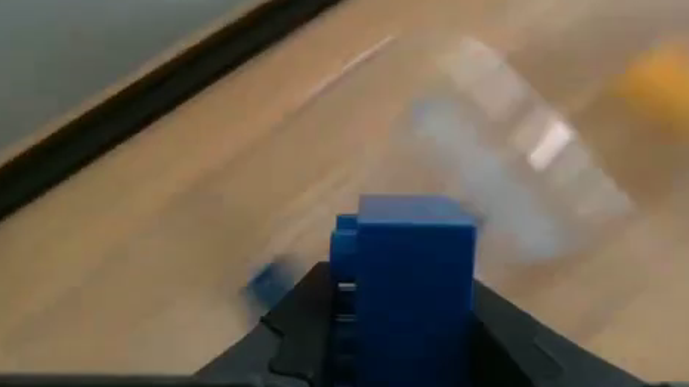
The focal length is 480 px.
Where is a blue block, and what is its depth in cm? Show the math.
Pixel: (402, 244)
Edge pixels: (355, 317), (470, 317)
Size in the image = 470 - 355 = 115 px
Actual size ≈ 1.9 cm
Distance = focal length · actual size / size in the image = 480 · 1.9 / 115 = 7.9 cm
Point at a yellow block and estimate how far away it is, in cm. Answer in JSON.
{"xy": [685, 86], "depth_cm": 34.4}
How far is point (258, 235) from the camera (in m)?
0.302
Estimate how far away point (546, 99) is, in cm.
34.5
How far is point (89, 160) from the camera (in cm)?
30.3
